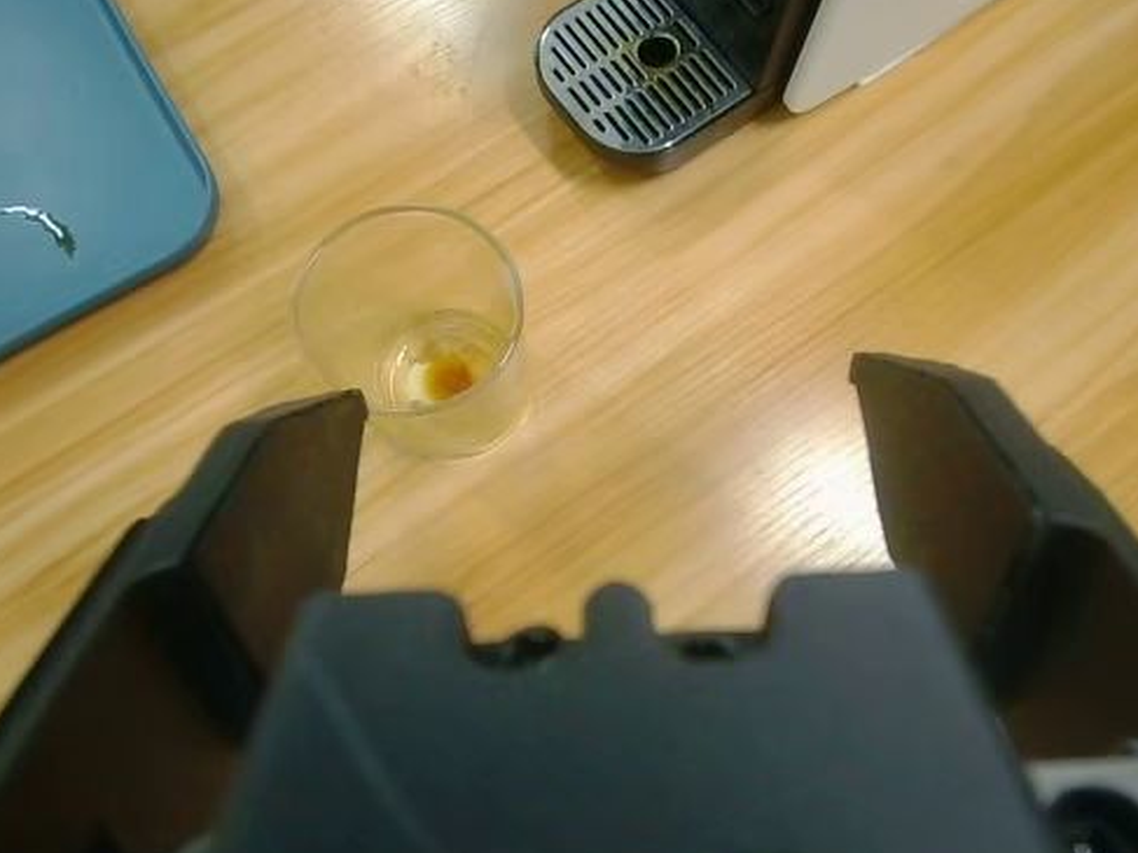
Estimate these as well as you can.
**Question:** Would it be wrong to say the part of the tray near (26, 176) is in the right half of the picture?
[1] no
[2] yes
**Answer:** 2

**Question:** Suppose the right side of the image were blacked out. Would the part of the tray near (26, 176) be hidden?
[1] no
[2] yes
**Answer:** 1

